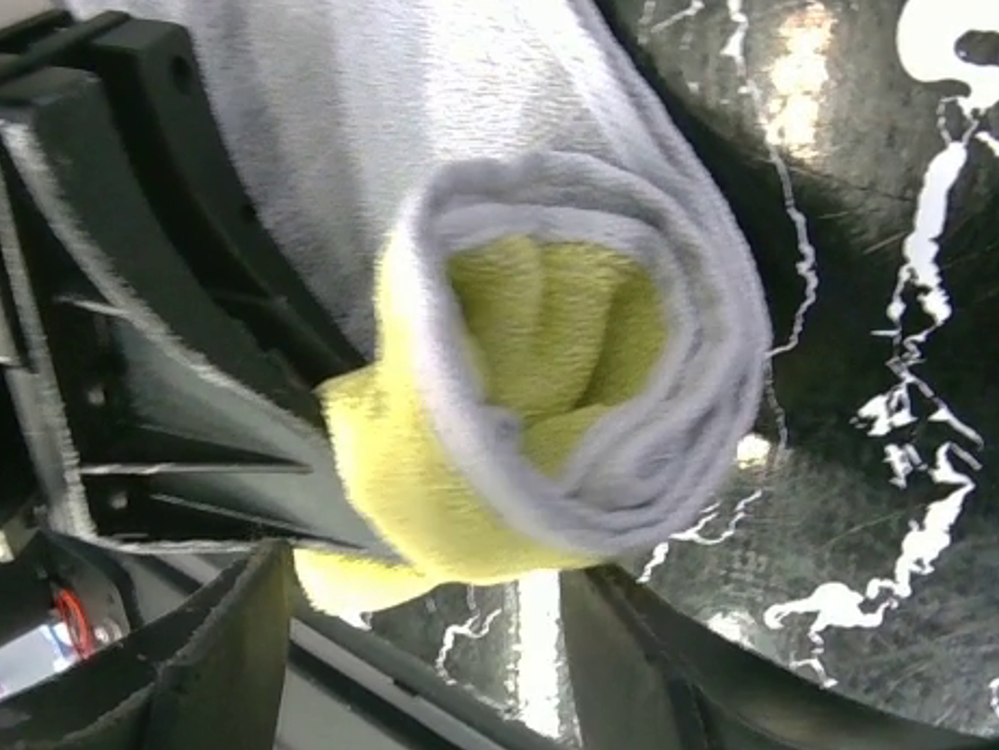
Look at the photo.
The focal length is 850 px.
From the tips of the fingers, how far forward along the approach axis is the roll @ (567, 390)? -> 15 millimetres in the pointing direction.
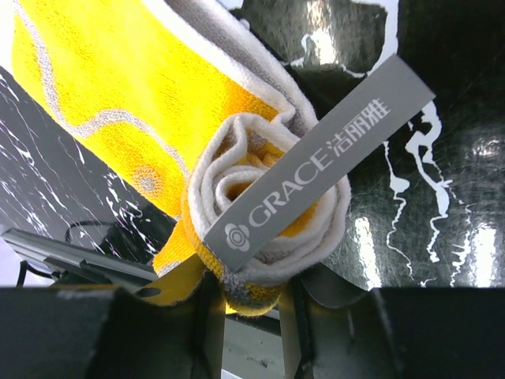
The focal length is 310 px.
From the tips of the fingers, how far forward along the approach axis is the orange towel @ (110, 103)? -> 49 millimetres in the pointing direction.
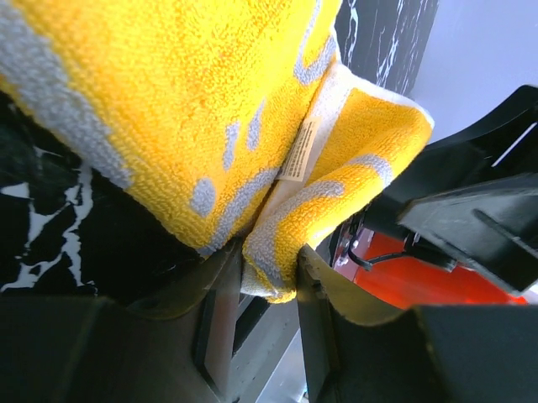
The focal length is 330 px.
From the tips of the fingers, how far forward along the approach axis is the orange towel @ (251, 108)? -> 16 millimetres in the pointing direction.
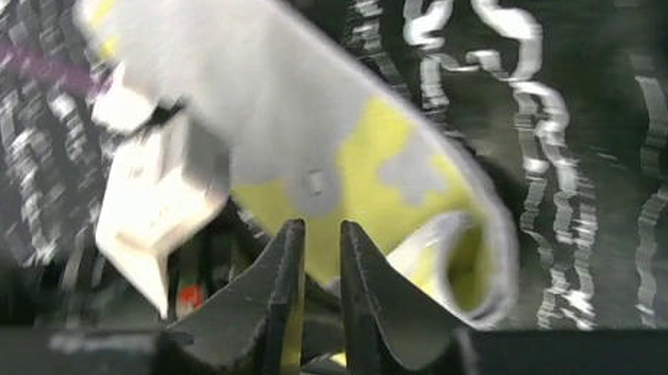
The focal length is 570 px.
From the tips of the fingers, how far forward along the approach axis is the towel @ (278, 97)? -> 182 millimetres in the pointing direction.
